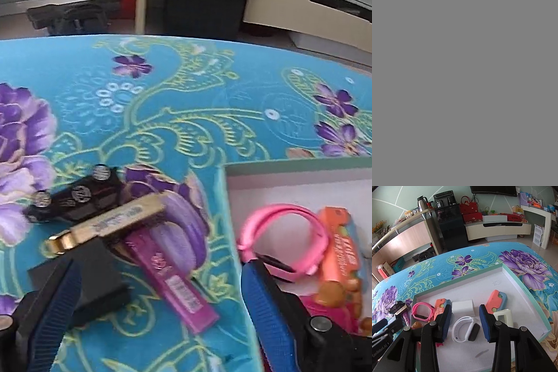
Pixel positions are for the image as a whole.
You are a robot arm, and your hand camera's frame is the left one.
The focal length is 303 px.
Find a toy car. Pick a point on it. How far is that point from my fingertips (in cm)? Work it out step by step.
Where the fingertips would meet: pixel (158, 261), depth ~ 13.1 cm
Toy car: pixel (79, 201), depth ~ 19.5 cm
Forward = object depth - fingertip depth = 19.5 - 13.1 = 6.4 cm
Right of the fingertips ~ -5.2 cm
Down from the fingertips ~ -2.2 cm
Straight-line distance = sqrt(forward**2 + right**2 + down**2) = sqrt(6.4**2 + (-5.2)**2 + (-2.2)**2) = 8.5 cm
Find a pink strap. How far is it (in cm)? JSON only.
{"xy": [280, 237], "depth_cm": 21.1}
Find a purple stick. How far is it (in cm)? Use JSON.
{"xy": [175, 286], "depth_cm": 17.9}
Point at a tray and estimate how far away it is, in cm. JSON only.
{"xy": [341, 163], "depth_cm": 23.1}
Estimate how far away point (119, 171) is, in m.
0.239
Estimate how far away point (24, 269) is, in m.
0.184
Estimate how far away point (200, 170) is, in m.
0.247
